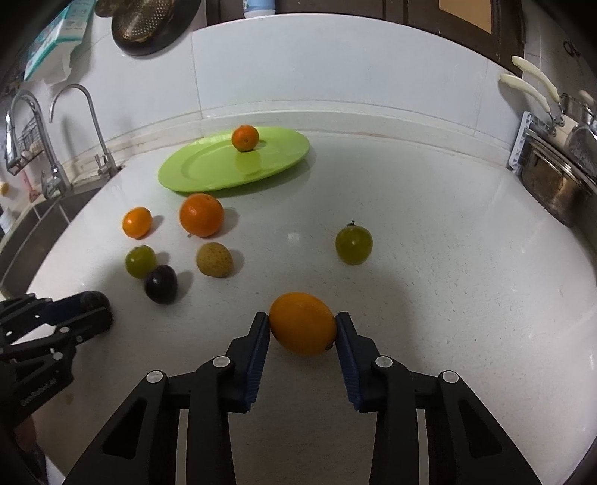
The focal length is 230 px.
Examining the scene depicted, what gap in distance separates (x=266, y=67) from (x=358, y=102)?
0.183 meters

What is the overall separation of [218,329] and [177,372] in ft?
0.135

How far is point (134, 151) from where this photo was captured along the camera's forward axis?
15.96 inches

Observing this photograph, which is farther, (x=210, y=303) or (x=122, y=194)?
(x=122, y=194)

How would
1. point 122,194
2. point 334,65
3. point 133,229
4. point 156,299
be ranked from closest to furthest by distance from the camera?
point 156,299
point 133,229
point 122,194
point 334,65

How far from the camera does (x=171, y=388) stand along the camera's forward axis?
60 mm

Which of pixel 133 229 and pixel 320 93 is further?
pixel 320 93

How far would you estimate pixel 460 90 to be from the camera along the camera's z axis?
0.929 ft

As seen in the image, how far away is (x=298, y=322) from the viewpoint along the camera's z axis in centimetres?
10.5

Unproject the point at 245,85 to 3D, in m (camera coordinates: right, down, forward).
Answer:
(-0.105, -0.319, 0.333)

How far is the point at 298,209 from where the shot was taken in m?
0.219

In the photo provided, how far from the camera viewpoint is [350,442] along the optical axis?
0.089 meters

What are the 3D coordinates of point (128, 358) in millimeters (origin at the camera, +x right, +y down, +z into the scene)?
(-121, 72, 115)

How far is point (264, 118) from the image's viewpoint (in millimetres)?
373

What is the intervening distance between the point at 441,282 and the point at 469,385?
0.084 meters

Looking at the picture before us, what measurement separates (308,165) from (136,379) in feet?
0.968

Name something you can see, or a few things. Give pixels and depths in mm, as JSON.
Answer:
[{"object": "oval orange fruit", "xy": [303, 323], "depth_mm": 105}]

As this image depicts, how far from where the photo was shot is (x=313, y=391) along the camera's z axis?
11.1 centimetres
